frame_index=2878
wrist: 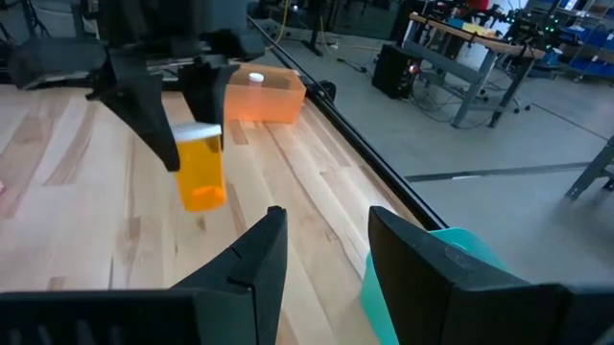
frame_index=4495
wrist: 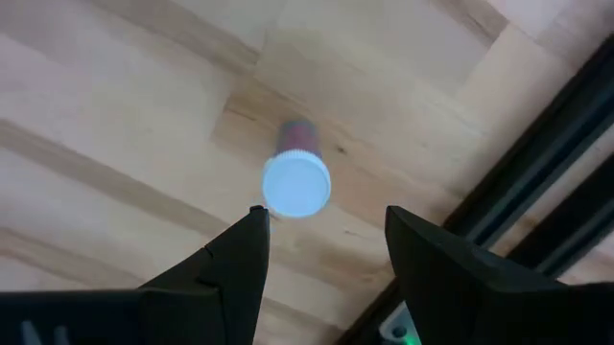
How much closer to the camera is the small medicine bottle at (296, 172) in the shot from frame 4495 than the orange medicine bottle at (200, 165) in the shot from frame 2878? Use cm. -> 13.4 cm.
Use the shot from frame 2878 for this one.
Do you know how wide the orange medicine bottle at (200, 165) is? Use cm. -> 3.4 cm.
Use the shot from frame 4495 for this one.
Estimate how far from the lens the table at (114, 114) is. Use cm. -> 17.3 cm.
